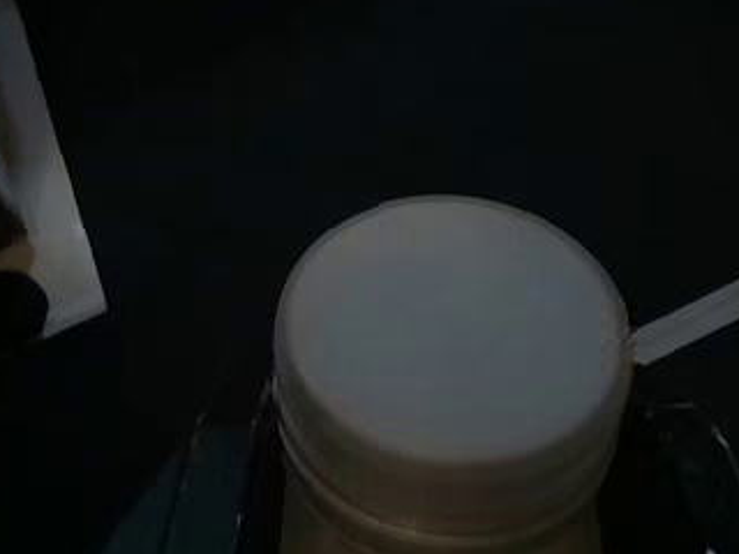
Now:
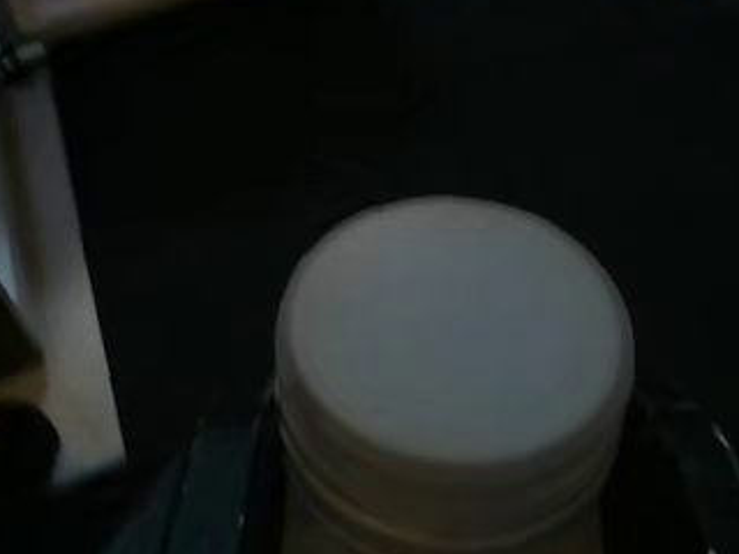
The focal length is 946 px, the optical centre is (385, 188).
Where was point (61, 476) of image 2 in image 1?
[50, 330]
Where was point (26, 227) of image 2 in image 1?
[1, 122]
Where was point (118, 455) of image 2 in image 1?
[101, 308]
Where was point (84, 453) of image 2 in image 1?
[70, 308]
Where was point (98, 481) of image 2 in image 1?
[85, 329]
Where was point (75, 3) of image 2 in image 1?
out of view
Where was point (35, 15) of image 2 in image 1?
out of view
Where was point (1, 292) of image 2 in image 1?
out of view
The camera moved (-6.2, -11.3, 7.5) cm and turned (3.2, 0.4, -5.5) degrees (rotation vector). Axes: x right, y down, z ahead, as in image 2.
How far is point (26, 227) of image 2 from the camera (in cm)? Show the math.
Match in image 1: (1, 122)
Lens distortion: small
Without the rotation = (1, 122) rotated by (-3.2, -0.4, 5.5) degrees = (0, 138)
Disparity in y = 138 - 227 = -89 px
Pixels from centre = 138 - 188 = -50 px
Depth = (focal length * move down - pixels from centre * move ahead) / disparity = (946 * (-11.3) - (-50) * 7.5) / (-89) = (-10689.8 - (-375)) / (-89) = -10314.8 / (-89) = 115.9 cm
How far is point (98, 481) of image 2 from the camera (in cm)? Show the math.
Match in image 1: (85, 329)
Lens distortion: small
Without the rotation = (85, 329) rotated by (-3.2, -0.4, 5.5) degrees = (60, 354)
Disparity in y = 354 - 481 = -127 px
Pixels from centre = 354 - 188 = 166 px
Depth = (focal length * move down - pixels from centre * move ahead) / disparity = (946 * (-11.3) - 166 * 7.5) / (-127) = (-10689.8 - 1245) / (-127) = -11934.8 / (-127) = 94.0 cm
